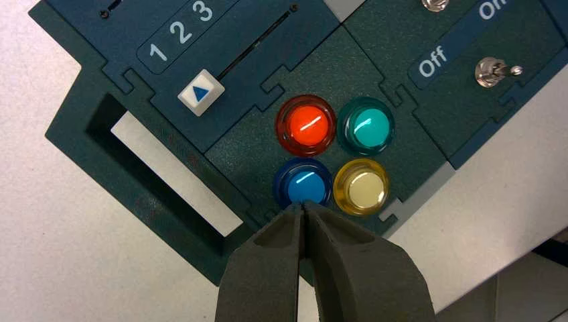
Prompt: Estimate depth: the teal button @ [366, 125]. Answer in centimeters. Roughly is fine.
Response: 15

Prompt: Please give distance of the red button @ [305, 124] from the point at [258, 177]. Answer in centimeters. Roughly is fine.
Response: 4

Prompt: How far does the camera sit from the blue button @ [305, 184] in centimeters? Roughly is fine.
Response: 15

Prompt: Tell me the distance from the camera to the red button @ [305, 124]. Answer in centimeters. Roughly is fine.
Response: 15

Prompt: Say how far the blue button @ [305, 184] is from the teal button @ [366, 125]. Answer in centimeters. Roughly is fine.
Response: 4

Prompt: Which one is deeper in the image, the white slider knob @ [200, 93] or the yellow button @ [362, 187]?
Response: yellow button

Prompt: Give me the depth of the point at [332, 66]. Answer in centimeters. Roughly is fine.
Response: 15

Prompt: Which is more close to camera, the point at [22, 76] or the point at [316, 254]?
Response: point at [316, 254]

